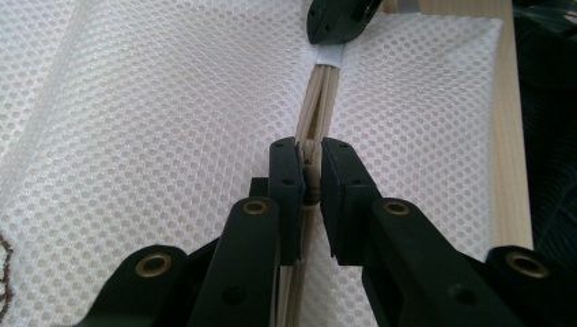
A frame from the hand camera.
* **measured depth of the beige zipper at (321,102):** 134 millimetres
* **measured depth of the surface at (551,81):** 177 millimetres
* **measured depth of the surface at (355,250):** 81 millimetres
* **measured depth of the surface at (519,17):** 209 millimetres
